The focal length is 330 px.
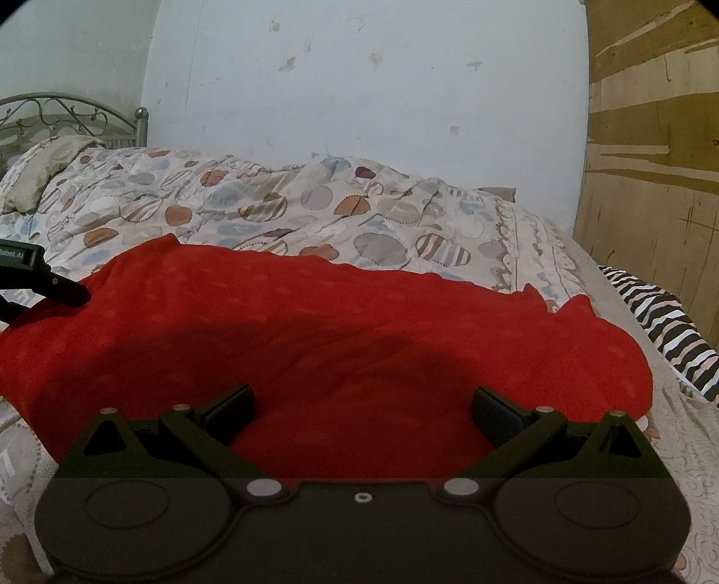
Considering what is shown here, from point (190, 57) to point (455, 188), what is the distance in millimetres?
1701

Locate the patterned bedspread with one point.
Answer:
(279,210)

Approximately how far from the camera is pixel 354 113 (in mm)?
1304

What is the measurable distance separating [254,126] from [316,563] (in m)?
1.719

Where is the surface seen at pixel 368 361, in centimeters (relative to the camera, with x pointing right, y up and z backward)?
(0.3, -2.7, -17.6)

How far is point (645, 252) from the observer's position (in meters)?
0.738

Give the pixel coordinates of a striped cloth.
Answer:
(669, 327)

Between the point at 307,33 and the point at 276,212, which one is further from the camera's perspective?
the point at 307,33

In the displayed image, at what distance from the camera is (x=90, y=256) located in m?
0.370

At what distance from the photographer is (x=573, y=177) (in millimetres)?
1207

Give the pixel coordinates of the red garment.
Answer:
(322, 342)

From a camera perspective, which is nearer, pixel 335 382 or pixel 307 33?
pixel 335 382

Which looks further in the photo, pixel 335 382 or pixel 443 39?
pixel 443 39

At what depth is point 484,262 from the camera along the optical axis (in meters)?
0.437

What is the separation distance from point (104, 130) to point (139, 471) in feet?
6.533

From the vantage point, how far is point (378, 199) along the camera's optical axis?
556mm

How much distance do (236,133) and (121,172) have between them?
3.153ft

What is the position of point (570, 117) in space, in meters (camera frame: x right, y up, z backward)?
(0.918, 0.852, -1.106)

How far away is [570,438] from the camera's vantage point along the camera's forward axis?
2.97 inches

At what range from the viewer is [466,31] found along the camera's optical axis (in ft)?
3.456

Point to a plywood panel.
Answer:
(651, 134)
